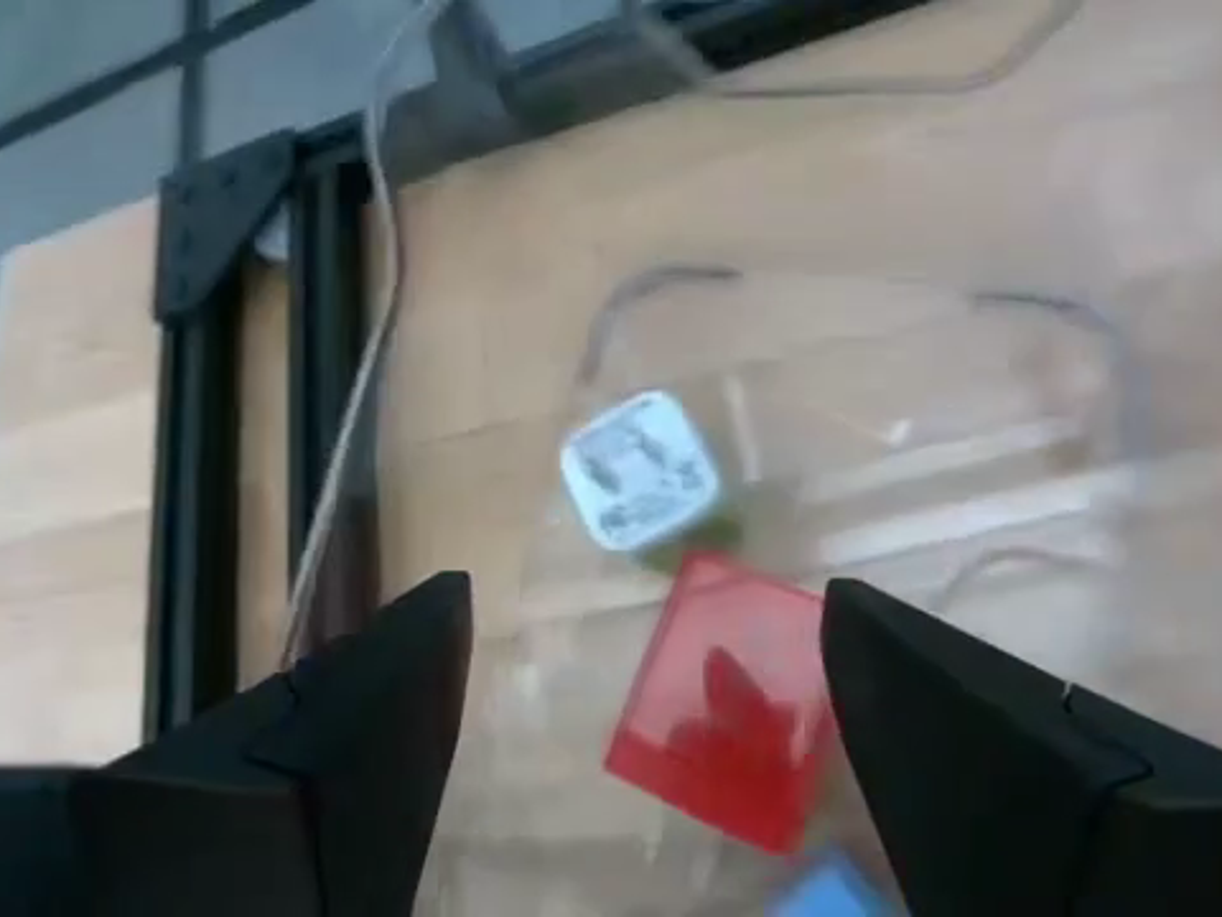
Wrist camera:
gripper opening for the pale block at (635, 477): 1.3 inches
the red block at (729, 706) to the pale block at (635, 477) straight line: 2.2 inches
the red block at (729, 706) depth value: 7.3 inches
